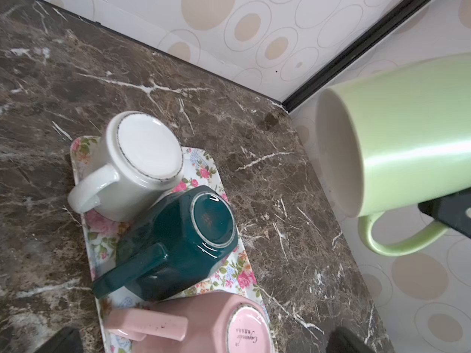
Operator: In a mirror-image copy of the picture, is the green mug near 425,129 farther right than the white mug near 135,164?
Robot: no
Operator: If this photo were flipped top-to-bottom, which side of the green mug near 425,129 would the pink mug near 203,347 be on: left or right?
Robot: left
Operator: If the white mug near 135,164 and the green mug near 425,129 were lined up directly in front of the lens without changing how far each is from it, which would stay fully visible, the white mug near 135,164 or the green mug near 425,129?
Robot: the green mug
